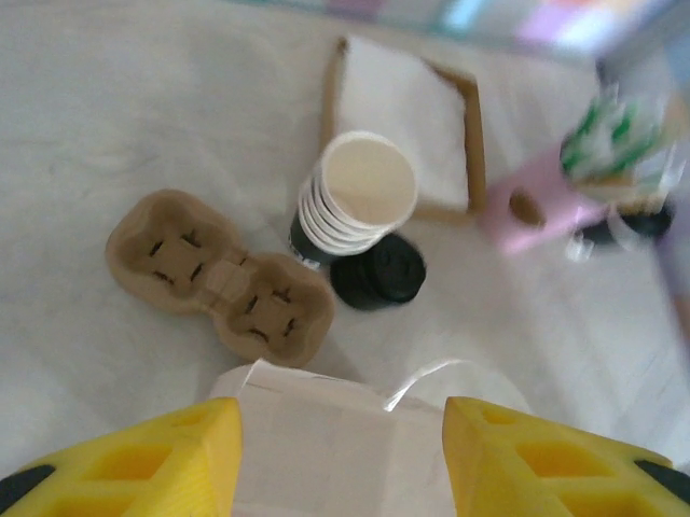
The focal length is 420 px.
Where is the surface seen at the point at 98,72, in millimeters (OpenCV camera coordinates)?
(-277, -216, 483)

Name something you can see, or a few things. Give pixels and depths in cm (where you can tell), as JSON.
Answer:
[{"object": "takeout coffee", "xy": [377, 273], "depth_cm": 45.1}, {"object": "white paper bag", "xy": [335, 432]}]

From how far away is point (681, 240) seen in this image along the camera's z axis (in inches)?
29.64

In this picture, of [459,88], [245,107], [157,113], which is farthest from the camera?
[459,88]

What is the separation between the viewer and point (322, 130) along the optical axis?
1.816ft

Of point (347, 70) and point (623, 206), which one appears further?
point (347, 70)

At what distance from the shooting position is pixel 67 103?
0.461 m

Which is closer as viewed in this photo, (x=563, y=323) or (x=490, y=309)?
(x=490, y=309)

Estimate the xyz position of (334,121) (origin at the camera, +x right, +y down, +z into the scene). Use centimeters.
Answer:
(-0.5, -17.5, 53.3)

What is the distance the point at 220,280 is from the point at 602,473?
369 millimetres

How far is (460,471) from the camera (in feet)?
0.268

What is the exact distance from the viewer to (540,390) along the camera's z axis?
0.571 metres

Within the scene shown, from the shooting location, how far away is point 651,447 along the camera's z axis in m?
0.611

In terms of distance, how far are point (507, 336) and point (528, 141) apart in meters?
0.334

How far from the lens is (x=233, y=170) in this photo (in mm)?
506

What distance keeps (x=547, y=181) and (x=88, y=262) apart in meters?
0.508

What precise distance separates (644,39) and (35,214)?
39.64 inches

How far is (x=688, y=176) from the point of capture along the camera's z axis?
0.742 metres
